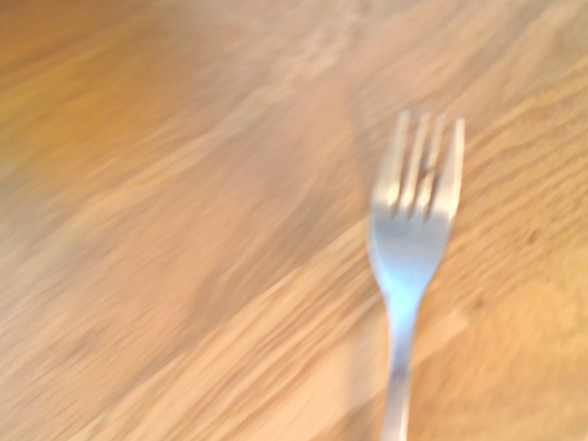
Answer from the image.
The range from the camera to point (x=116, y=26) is 20.4 centimeters.
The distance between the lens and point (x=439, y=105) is 20.3 centimeters.
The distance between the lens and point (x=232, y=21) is 20.5 centimeters.
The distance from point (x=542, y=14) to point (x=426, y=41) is 4.0 centimeters.
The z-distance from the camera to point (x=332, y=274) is 20.0 centimeters.
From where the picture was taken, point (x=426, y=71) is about 20.4 centimeters away.
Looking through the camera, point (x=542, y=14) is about 20.5 centimeters away.
